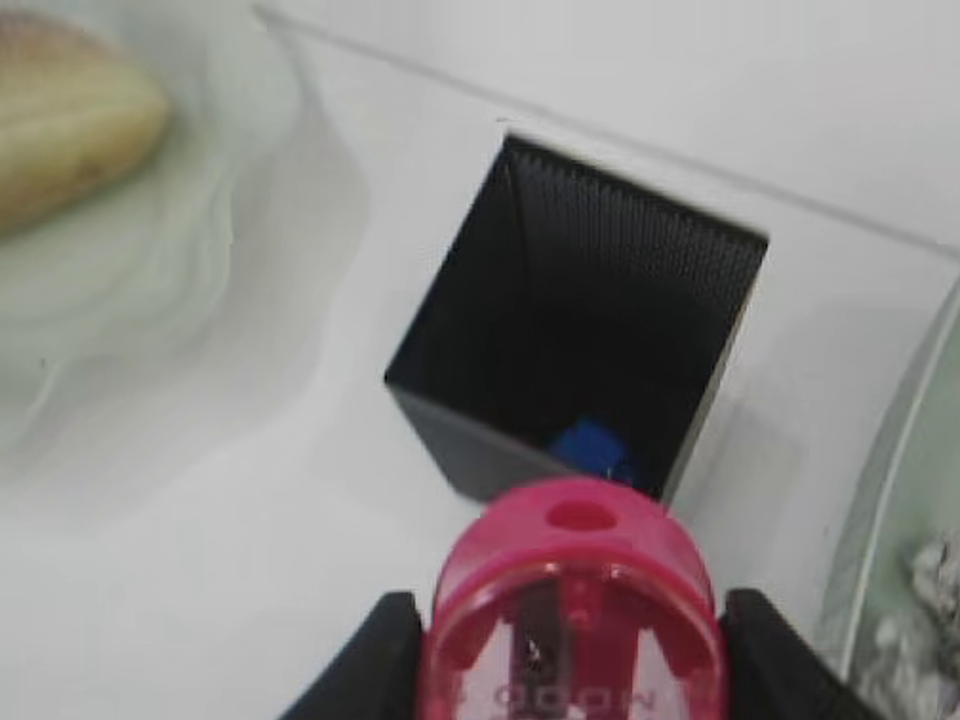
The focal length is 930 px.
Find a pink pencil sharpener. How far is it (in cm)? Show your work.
Pixel: (574, 696)
Opposite edges: (423, 651), (722, 651)
Size in pixels = 722 - 423 = 299 px
Physical size ≈ 3.2 cm
Distance = focal length × physical size / size in pixels = 930 × 3.2 / 299 = 10.0 cm
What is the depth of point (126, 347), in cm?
32.8
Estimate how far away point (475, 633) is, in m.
0.099
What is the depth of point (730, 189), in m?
0.354
